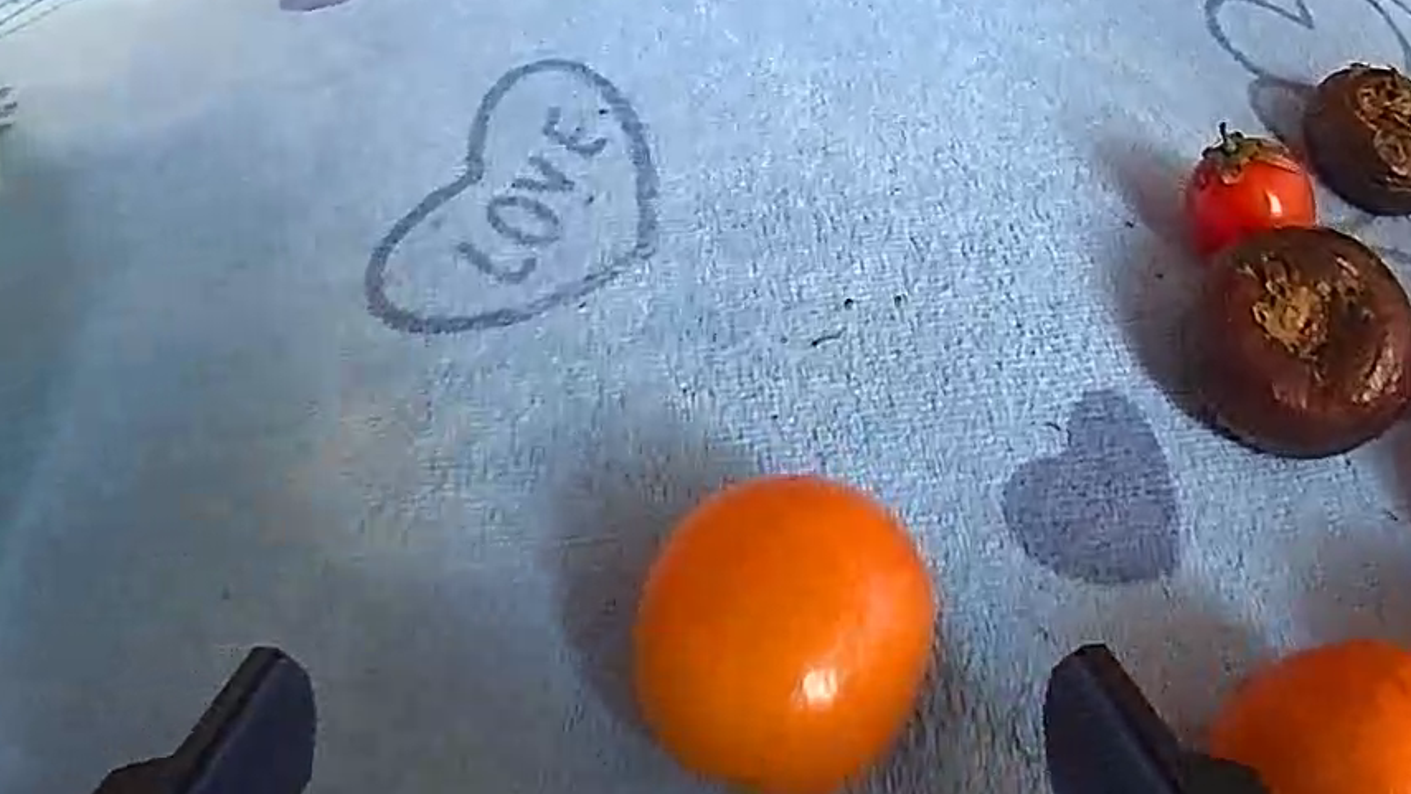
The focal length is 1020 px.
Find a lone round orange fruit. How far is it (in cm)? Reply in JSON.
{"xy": [784, 634], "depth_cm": 11.1}
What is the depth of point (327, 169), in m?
0.218
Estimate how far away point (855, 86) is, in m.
0.223
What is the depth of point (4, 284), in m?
0.204
